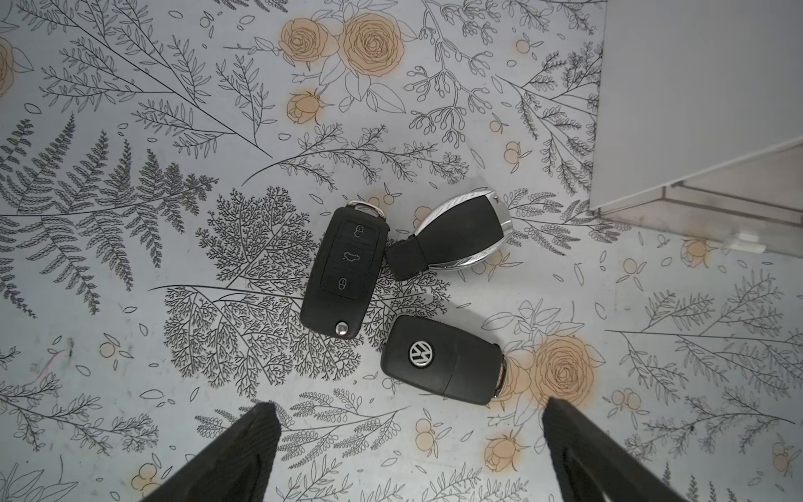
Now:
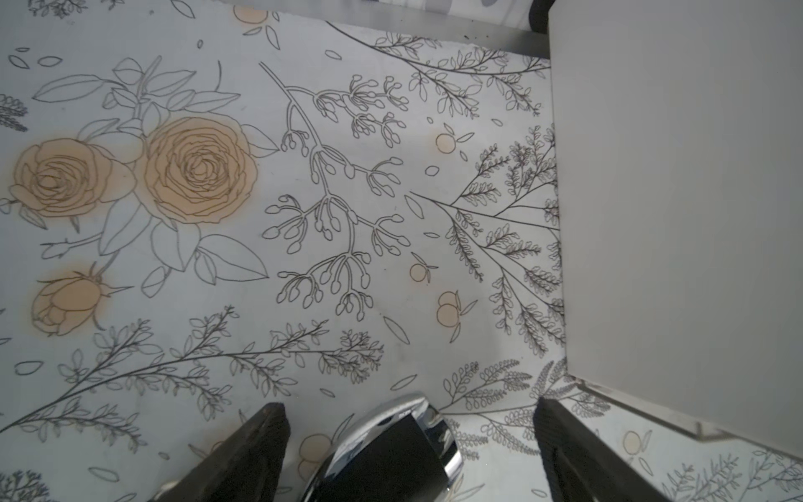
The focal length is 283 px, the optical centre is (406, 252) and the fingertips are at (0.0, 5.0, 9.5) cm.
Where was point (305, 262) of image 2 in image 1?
[427, 107]
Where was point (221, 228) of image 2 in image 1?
[382, 80]
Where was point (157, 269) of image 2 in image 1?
[347, 97]
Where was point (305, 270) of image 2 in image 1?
[427, 112]
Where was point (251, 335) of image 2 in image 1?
[393, 143]
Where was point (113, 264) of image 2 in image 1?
[325, 91]
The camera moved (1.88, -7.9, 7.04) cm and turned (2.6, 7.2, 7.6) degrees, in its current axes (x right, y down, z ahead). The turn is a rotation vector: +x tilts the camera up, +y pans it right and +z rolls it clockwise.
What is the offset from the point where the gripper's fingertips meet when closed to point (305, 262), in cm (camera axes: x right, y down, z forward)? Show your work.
Match in image 1: (427, 107)
Lens distortion: small, but non-square pixels can throw off triangulation
Depth by eye ≈ 10.8 cm
Right of the camera = (x − centre x) × depth ÷ focal length = (305 − 406) × 10.8 ÷ 283 = -3.9 cm
Down from the camera = (y − centre y) × depth ÷ focal length = (262 − 252) × 10.8 ÷ 283 = 0.4 cm
From the fingertips = (right, down, depth) − fingertips = (-3.9, 0.4, 10.8) − (0.0, 5.0, 9.5) = (-3.9, -4.6, 1.3) cm
Between the fingers? no
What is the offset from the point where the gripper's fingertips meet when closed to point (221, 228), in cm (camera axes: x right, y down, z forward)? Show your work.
Match in image 1: (382, 80)
Lens distortion: small, but non-square pixels can throw off triangulation
Depth by eye ≈ 10.4 cm
Right of the camera = (x − centre x) × depth ÷ focal length = (221 − 406) × 10.4 ÷ 283 = -6.8 cm
Down from the camera = (y − centre y) × depth ÷ focal length = (228 − 252) × 10.4 ÷ 283 = -0.9 cm
From the fingertips = (right, down, depth) − fingertips = (-6.8, -0.9, 10.4) − (0.0, 5.0, 9.5) = (-6.8, -5.9, 0.9) cm
Between the fingers? no
